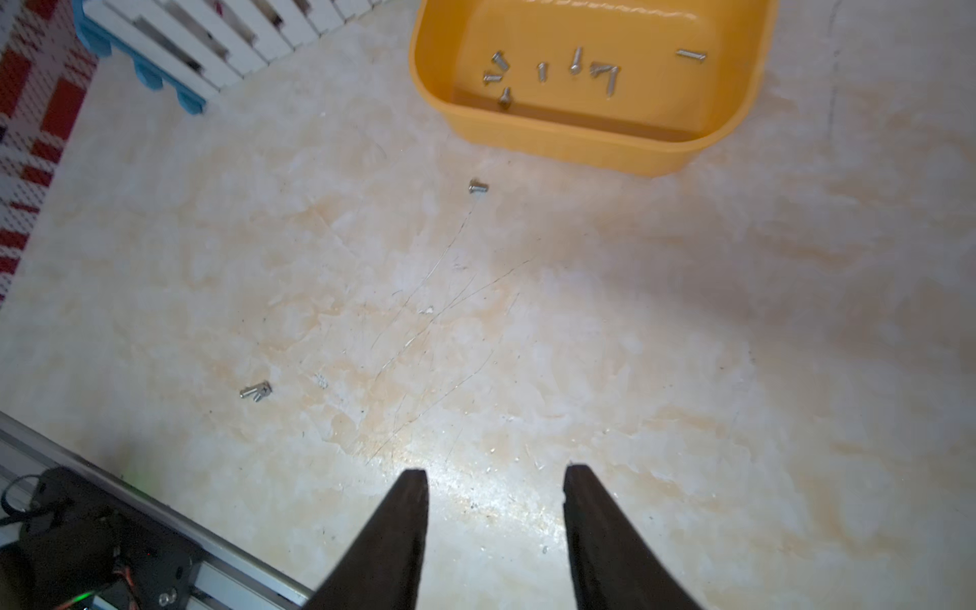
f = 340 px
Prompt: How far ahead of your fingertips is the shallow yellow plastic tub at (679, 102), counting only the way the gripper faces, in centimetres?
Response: It's 26.4 cm.

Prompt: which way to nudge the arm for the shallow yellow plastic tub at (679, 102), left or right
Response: It's right for the shallow yellow plastic tub at (679, 102).

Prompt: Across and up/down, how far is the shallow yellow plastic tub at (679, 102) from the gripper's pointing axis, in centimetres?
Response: Aligning the claw with the shallow yellow plastic tub at (679, 102) in gripper coordinates takes 15.6 cm to the right and 9.8 cm up.

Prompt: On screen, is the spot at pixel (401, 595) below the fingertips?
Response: Yes.

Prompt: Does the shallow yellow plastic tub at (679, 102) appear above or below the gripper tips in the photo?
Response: In the photo, the shallow yellow plastic tub at (679, 102) is above the gripper tips.

